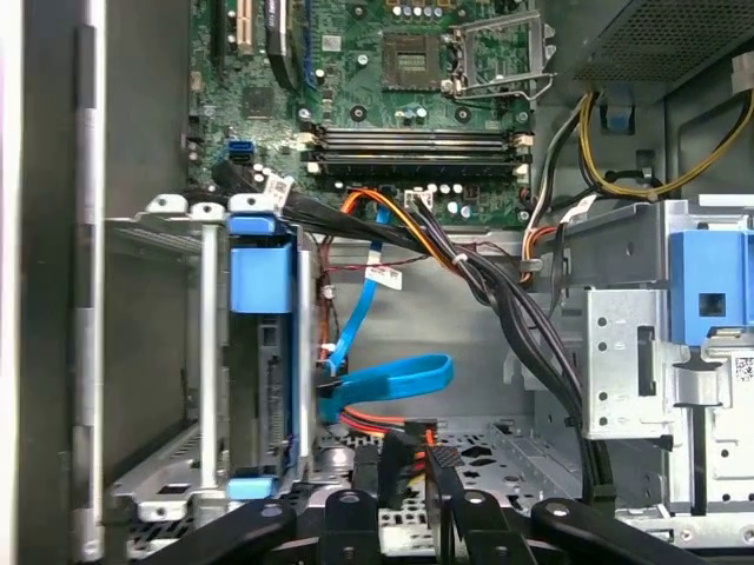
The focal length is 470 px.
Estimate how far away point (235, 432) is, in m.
0.192
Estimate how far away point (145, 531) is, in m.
0.183
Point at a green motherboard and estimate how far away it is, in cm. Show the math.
Pixel: (375, 61)
Opposite edges: (191, 105), (530, 114)
Size in the image = sqrt((530 - 191)^2 + (114 - 105)^2) = 339 px
Actual size: about 24.2 cm
Distance from the camera = focal length * actual size / size in the image = 470 * 24.2 / 339 = 33.6 cm
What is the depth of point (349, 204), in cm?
29.5
